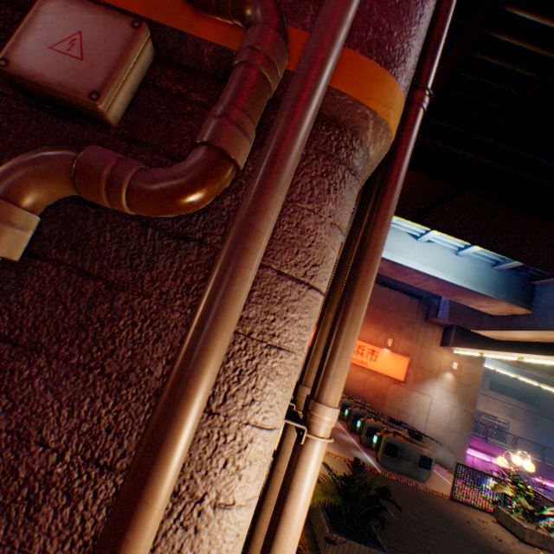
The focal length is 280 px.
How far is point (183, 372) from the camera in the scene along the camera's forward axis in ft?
3.57

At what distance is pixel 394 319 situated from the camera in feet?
62.6

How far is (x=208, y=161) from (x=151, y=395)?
3.81ft

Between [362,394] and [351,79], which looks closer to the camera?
[351,79]

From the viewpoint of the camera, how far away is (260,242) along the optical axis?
123 centimetres

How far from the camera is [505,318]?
12.8m

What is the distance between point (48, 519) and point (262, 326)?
4.22ft

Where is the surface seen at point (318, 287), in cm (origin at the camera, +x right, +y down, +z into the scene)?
(25, 6, 164)

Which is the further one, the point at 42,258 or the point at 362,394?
the point at 362,394

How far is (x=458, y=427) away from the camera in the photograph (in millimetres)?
18078

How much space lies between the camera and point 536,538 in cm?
795

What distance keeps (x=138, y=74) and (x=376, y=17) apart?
159 cm

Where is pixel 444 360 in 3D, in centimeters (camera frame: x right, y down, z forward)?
(1138, 567, 1881)

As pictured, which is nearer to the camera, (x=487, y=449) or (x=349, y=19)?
(x=349, y=19)

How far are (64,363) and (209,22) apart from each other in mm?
2151

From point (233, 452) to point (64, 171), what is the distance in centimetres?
153

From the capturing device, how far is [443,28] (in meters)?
2.49

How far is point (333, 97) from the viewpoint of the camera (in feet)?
5.63

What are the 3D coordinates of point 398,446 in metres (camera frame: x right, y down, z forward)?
(4.49, 6.25, 10.23)

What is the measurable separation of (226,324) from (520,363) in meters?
30.4

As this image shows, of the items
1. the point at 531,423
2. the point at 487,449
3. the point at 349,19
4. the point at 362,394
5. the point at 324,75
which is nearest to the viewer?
the point at 324,75

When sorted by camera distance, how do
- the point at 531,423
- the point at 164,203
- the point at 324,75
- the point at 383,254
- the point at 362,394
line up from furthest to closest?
the point at 531,423 > the point at 362,394 > the point at 383,254 > the point at 324,75 > the point at 164,203

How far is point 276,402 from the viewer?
1.49 metres
